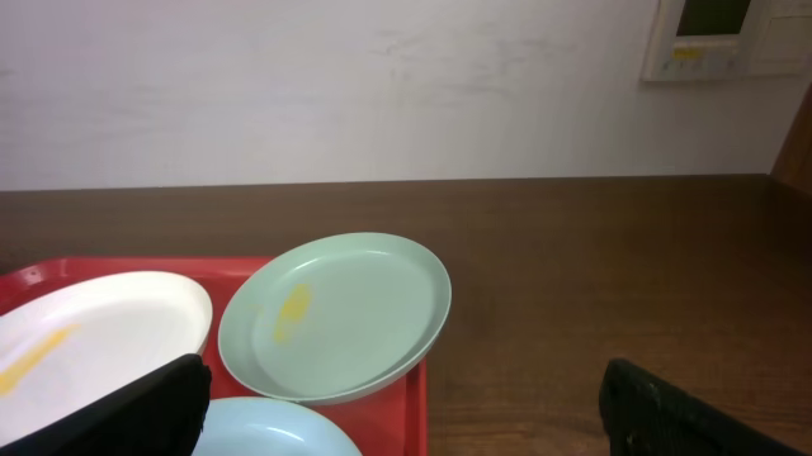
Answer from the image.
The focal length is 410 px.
Say whether the white plate at column 94, row 335 is less than 20 inches from the pincer tips.
Answer: yes
how far is the green plate at column 334, row 317 in front of gripper along the direction its pointing
[inches] Digits only.
Answer: 8.4
Where does the green plate at column 334, row 317 sit, left or right, with respect to the gripper?
Answer: left
